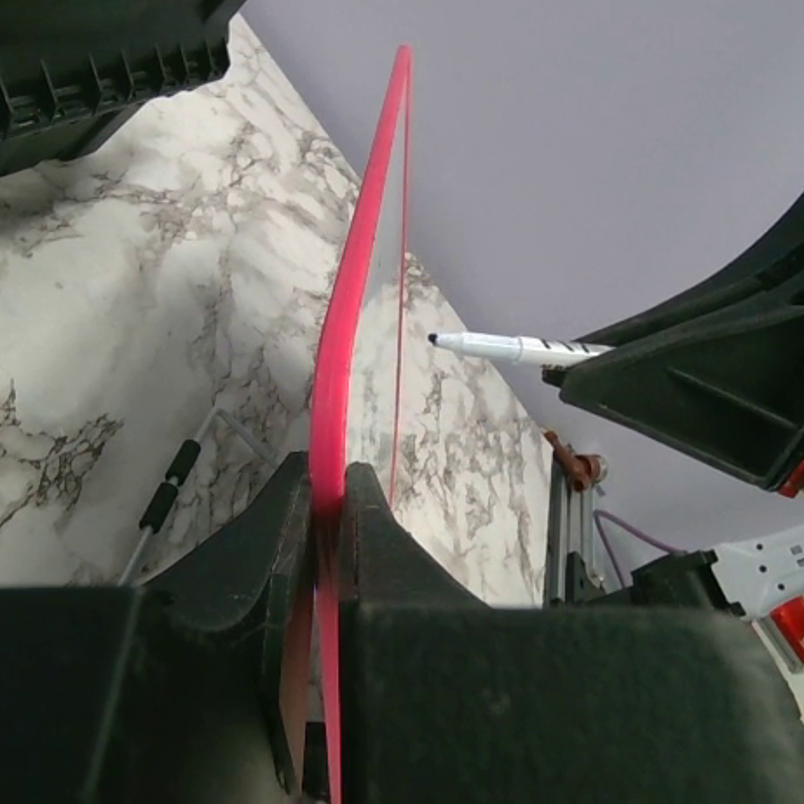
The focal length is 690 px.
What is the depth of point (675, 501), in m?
0.925
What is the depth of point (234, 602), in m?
0.074
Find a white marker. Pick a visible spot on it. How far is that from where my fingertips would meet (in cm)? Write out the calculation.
Where the fingertips would meet: pixel (324, 480), depth ≈ 14.9 cm
White marker: pixel (501, 349), depth ≈ 22.9 cm
Ahead = object depth - fingertip depth = 22.9 - 14.9 = 8.0 cm
Right of the fingertips ≈ 5.6 cm
Down from the fingertips ≈ -3.3 cm
Straight-line distance = √(ahead² + right² + down²) = √(8.0² + 5.6² + (-3.3)²) = 10.3 cm
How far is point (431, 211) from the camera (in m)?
0.841
